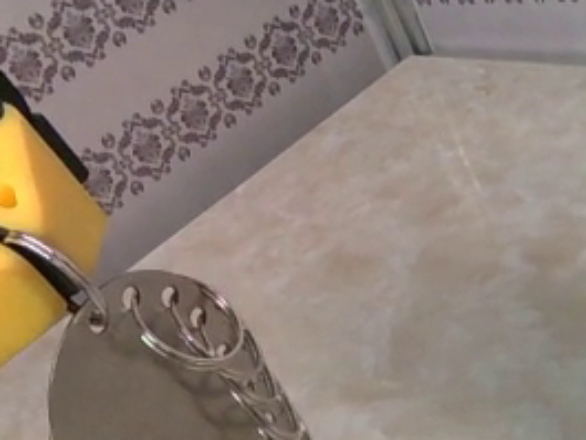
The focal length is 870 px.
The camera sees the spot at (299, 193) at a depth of 0.781 m.
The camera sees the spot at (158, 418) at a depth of 0.167 m.
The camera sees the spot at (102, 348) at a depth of 0.158 m.
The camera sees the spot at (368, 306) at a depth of 0.605 m.
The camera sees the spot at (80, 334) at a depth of 0.156 m.
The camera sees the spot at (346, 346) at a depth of 0.581 m.
